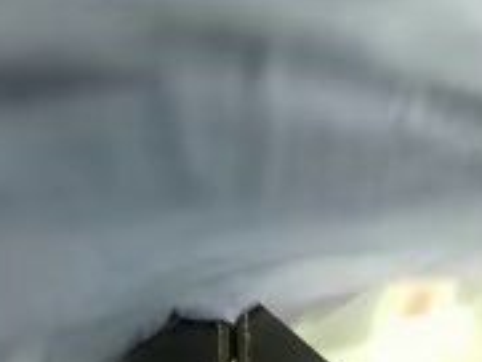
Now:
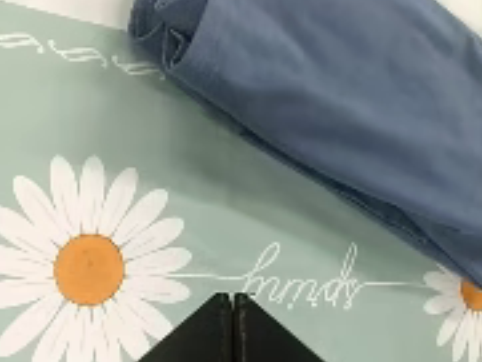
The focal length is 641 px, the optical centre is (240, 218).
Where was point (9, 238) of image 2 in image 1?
out of view
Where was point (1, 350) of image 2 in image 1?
out of view
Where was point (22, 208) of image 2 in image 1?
out of view
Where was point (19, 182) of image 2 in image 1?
out of view
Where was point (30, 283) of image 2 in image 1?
out of view
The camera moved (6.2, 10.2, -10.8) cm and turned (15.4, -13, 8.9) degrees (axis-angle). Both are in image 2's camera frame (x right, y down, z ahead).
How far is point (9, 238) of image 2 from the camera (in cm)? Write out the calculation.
Match in image 1: out of view, so can't triangulate
Depth ≈ 31.8 cm
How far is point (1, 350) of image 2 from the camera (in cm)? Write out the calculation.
Match in image 1: out of view, so can't triangulate
Depth ≈ 31.4 cm
